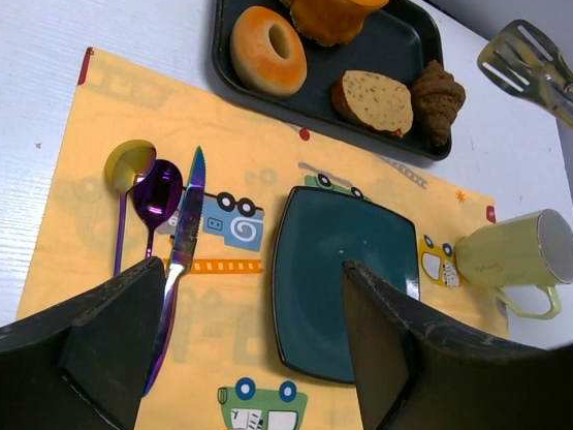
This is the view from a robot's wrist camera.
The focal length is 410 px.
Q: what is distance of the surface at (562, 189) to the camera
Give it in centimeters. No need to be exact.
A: about 73 centimeters
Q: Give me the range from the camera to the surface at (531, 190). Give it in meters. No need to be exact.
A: about 0.68 meters
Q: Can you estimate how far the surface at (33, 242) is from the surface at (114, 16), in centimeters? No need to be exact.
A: about 22 centimeters
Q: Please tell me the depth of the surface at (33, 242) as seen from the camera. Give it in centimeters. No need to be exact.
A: about 28 centimeters
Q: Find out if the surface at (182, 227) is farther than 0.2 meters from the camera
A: yes
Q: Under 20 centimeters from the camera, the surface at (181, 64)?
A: no
